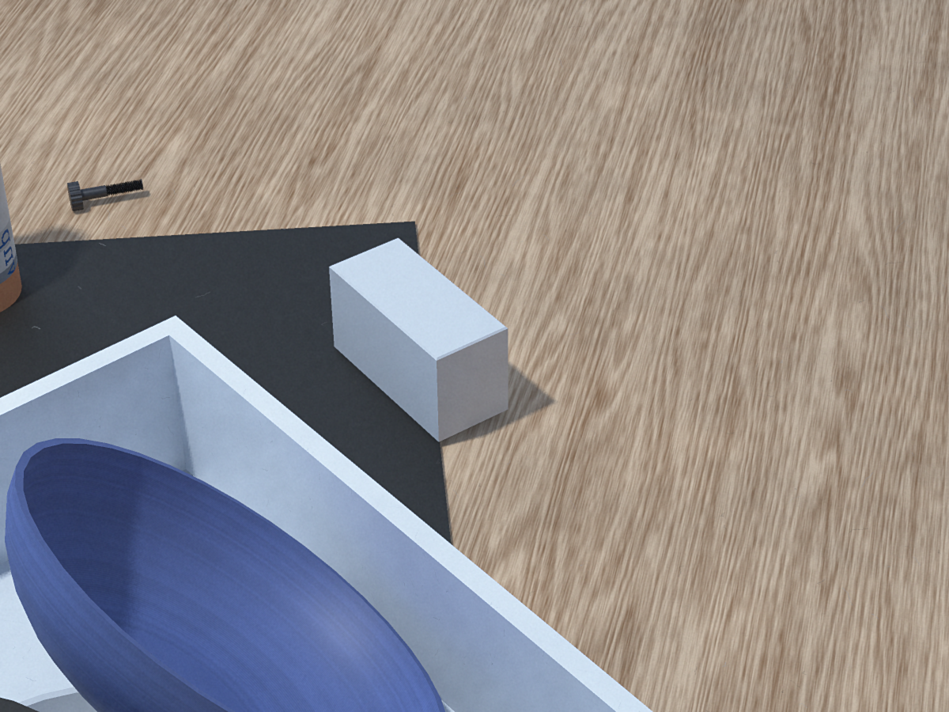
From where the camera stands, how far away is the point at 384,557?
2.618 feet

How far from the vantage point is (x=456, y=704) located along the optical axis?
80.1cm

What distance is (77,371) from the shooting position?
0.85m

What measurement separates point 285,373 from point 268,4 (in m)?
0.34

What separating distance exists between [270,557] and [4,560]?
0.13 m

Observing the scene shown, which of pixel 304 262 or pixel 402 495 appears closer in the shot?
pixel 402 495

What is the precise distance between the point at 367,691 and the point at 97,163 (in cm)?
43.0

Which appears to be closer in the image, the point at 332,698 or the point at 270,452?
the point at 332,698

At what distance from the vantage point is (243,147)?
1.12 m

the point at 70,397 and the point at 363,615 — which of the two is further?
the point at 70,397

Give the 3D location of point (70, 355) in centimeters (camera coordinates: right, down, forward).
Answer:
(-18.4, 0.0, 98.2)

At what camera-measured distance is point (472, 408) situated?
36.71 inches

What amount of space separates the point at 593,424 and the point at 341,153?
251 mm

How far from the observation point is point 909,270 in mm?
1031

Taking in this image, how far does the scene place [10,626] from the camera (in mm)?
842

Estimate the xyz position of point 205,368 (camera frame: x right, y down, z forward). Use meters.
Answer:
(-0.107, 0.005, 0.856)

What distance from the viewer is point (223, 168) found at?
110.7 cm
